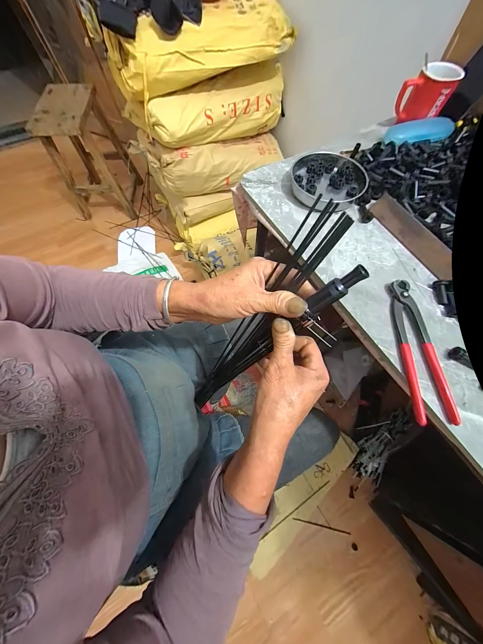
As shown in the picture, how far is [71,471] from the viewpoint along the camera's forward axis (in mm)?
162

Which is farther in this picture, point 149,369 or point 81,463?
point 149,369

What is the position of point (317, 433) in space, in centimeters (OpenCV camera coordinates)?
(16.6, 24.5, 48.0)

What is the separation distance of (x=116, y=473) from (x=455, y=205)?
64.9cm

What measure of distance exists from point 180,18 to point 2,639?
124.8 centimetres

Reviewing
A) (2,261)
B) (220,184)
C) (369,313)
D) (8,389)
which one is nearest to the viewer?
(8,389)

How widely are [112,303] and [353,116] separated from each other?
1.445 m

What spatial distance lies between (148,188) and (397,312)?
194.6 cm

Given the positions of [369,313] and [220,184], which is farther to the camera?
[220,184]

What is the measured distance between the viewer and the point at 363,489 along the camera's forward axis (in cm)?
88.5

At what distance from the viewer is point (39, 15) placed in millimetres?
1530

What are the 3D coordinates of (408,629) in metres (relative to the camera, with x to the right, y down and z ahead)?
(0.585, 1.074, 0.762)

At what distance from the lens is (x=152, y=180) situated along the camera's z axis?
5.480ft

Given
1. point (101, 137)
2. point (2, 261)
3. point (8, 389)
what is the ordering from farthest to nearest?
1. point (101, 137)
2. point (2, 261)
3. point (8, 389)

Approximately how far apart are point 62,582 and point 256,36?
1.306m

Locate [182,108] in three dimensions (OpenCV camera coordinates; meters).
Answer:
(-0.225, -0.806, 0.825)

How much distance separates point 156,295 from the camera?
0.243 metres

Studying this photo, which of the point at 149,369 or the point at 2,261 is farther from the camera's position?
the point at 149,369

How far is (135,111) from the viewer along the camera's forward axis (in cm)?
96.6

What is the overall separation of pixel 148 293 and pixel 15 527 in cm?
19.4

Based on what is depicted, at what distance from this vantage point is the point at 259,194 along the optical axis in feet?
1.405

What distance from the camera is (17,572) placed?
0.382ft

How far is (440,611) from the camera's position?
73.4 cm
